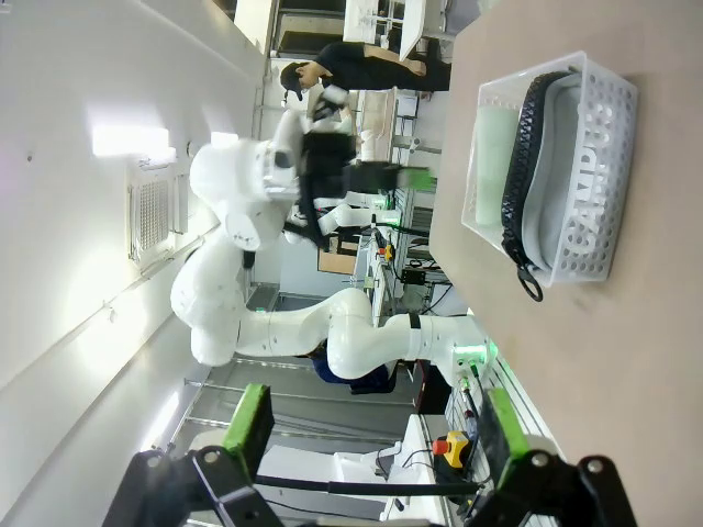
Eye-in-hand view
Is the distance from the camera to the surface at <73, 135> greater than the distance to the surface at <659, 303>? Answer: Yes
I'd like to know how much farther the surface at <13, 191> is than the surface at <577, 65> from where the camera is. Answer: The surface at <13, 191> sits 1748 millimetres further back.
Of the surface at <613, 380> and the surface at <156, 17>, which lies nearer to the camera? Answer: The surface at <613, 380> is closer.
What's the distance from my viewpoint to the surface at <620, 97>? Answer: It's 281 millimetres away.
